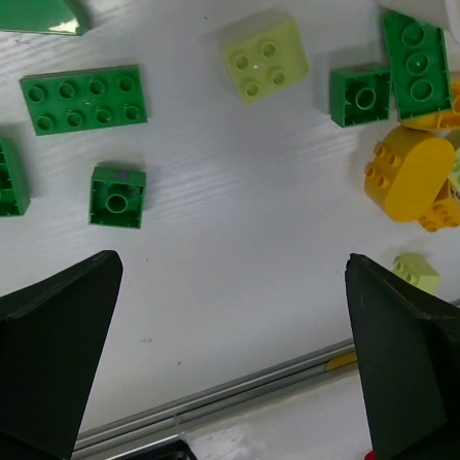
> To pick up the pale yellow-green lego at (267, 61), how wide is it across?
3.3 cm
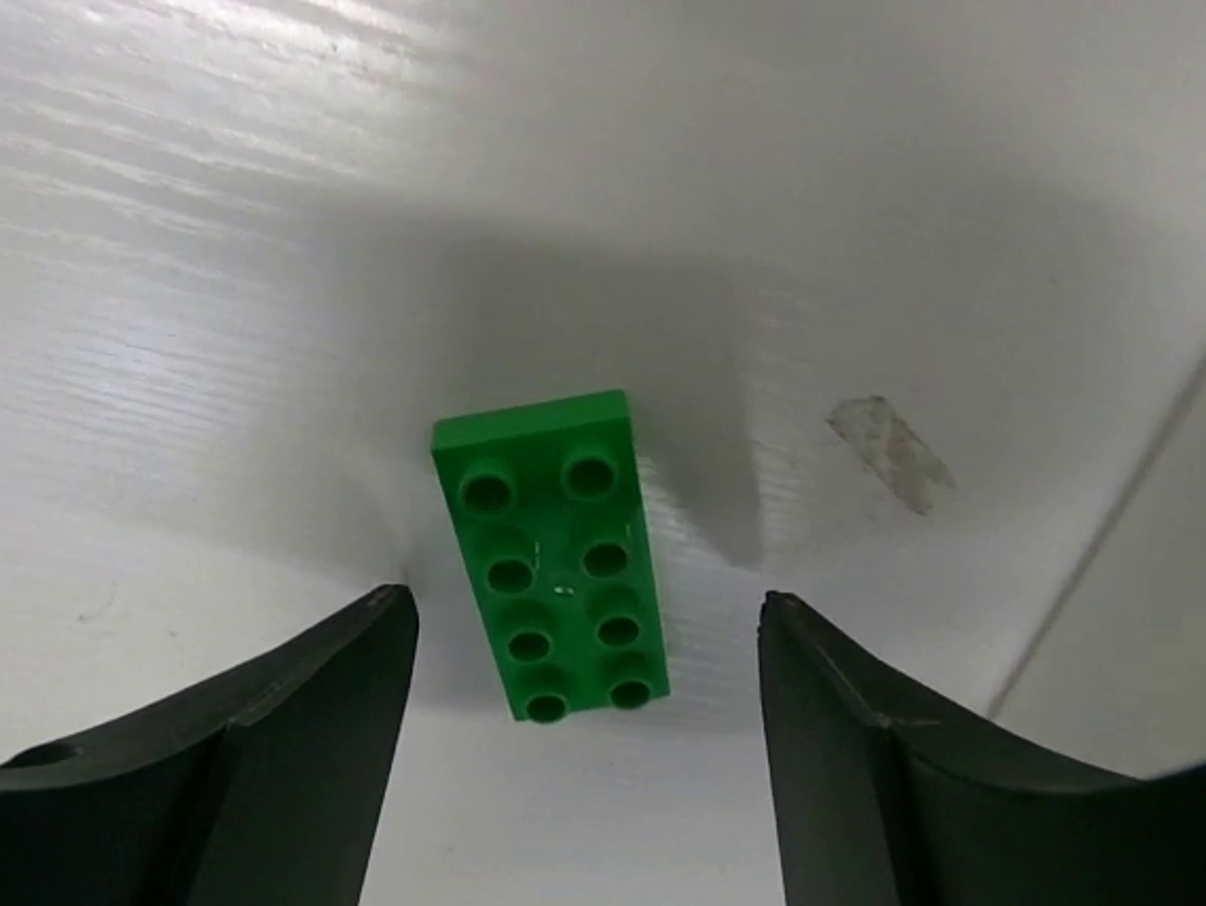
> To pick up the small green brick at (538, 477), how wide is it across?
3.0 cm
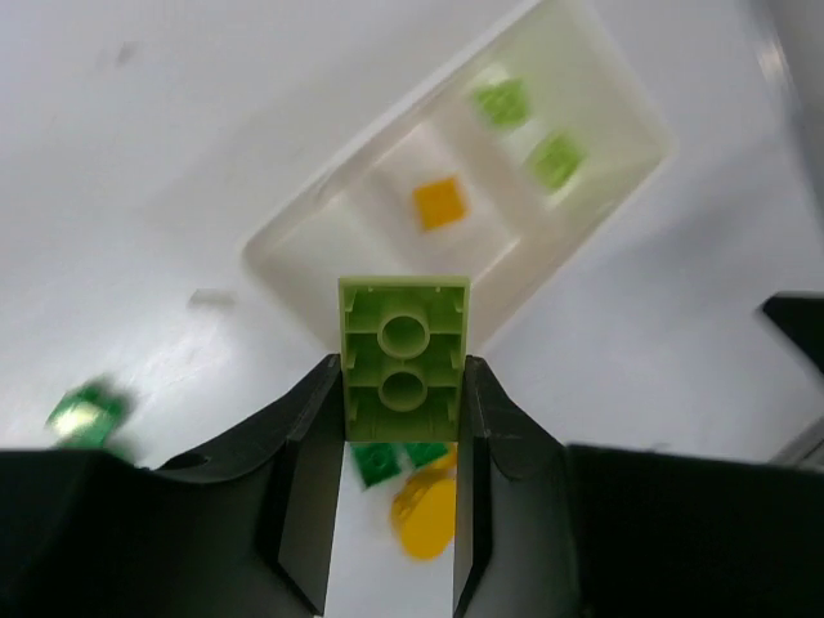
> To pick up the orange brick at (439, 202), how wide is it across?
3.2 cm
